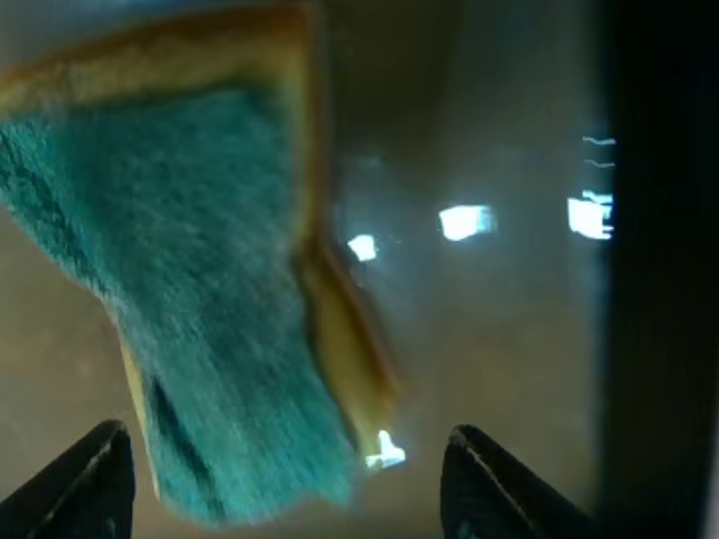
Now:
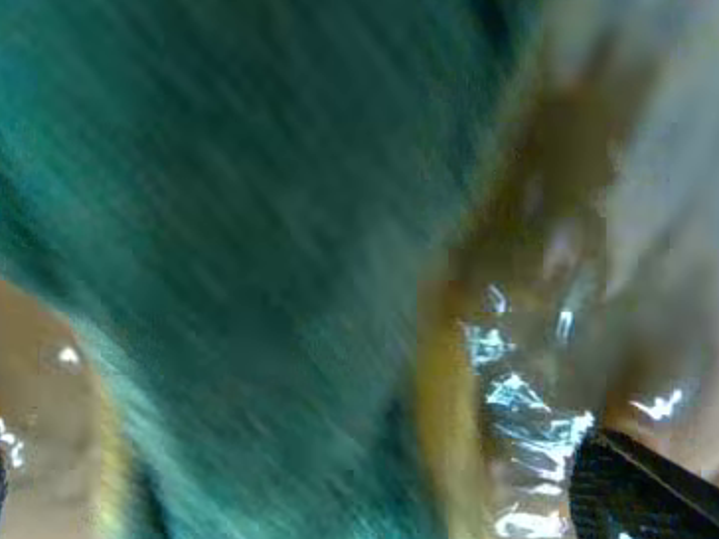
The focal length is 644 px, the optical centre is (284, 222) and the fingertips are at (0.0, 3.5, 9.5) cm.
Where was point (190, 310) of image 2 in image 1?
[154, 276]
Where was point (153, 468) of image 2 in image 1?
[158, 379]
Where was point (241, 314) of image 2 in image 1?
[176, 277]
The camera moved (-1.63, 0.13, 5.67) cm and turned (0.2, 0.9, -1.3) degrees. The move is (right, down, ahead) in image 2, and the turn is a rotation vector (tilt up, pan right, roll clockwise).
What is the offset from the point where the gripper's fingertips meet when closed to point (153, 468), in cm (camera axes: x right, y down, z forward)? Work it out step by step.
Same point in image 1: (158, 379)
Lens distortion: small
Without the rotation = (158, 379) rotated by (-0.2, -0.9, 1.3) degrees = (144, 379)
Disparity in y = 379 - 468 = -89 px
Pixels from centre = 379 - 222 = 157 px
Depth = (focal length × move down - pixels from centre × move ahead) / disparity = (644 × 0.13 - 157 × 5.67) / (-89) = (83.72 - 890.19) / (-89) = -806.47 / (-89) = 9.1 cm
Right of the camera = (x - centre x) × depth / focal length = (153 - 284) × 9.1 / 644 = -1.9 cm
Down from the camera = (y - centre y) × depth / focal length = (468 - 222) × 9.1 / 644 = 3.5 cm
From the fingertips = (right, down, depth) - fingertips = (-1.9, 3.5, 9.1) - (0.0, 3.5, 9.5) = (-1.9, 0.0, -0.4) cm
If I closed now, would that point be between the fingertips? yes
